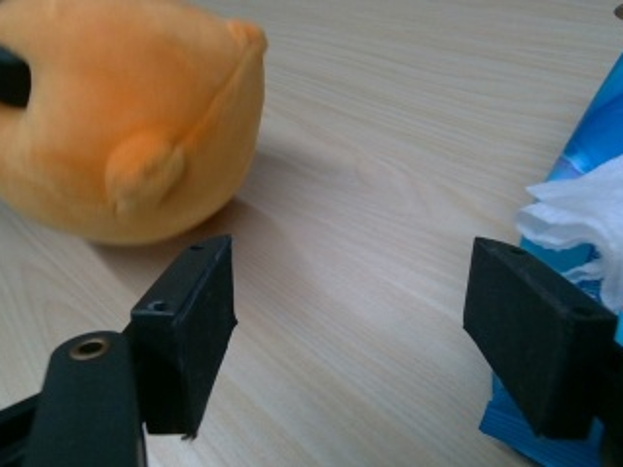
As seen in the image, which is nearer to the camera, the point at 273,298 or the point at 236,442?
the point at 236,442

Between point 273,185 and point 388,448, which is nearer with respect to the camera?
point 388,448

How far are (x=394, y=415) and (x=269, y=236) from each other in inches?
4.42

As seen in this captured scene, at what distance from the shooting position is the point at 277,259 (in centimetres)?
21.9

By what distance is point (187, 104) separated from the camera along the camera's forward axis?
17.5cm

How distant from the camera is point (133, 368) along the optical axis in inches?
2.41

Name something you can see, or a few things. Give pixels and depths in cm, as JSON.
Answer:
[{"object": "toy", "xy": [111, 117], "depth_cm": 16.8}]

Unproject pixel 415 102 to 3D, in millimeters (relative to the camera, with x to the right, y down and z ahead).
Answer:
(73, -92, 296)

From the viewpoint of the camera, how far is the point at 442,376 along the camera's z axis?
0.536ft

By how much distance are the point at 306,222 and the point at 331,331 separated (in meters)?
0.07

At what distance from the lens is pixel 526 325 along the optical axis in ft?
0.25

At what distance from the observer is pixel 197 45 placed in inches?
6.83

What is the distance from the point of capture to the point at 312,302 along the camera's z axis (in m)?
0.20

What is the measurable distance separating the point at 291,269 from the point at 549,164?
154 millimetres

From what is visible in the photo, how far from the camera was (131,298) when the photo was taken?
217 mm

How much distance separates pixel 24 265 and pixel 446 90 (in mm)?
297

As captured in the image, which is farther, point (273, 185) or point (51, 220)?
point (273, 185)

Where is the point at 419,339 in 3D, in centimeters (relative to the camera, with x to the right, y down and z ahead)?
(4.5, 4.4, 17.6)
